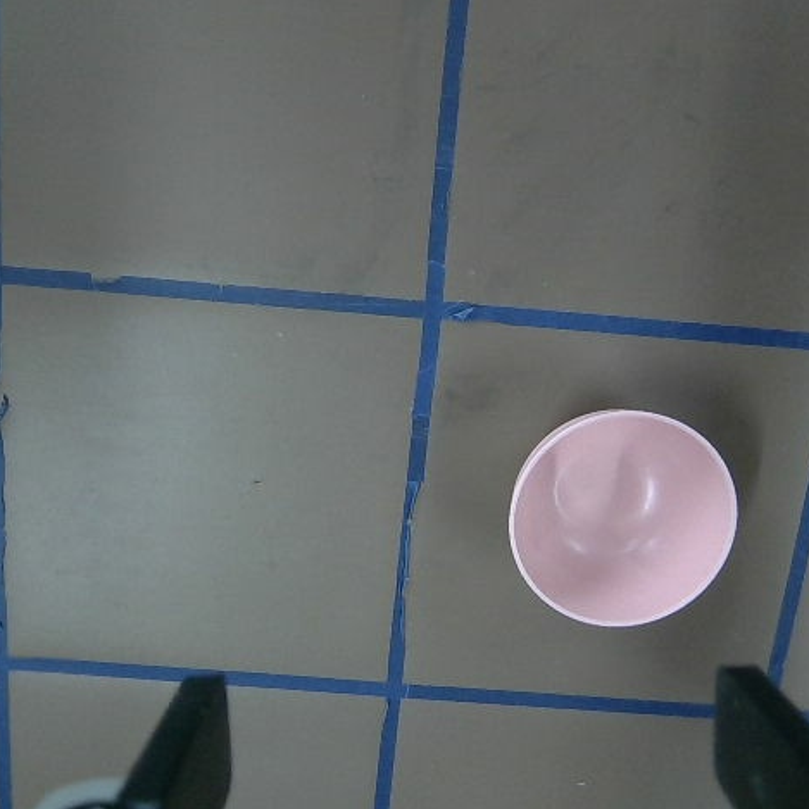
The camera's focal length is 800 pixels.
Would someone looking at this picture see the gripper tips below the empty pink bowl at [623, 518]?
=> Yes.
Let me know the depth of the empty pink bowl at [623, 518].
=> It's roughly 0.468 m from the lens.
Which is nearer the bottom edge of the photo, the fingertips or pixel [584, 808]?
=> Pixel [584, 808] is nearer the bottom of the photo than the fingertips.
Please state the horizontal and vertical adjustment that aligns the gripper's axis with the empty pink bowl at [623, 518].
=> Go 0.112 m right and 0.043 m down.
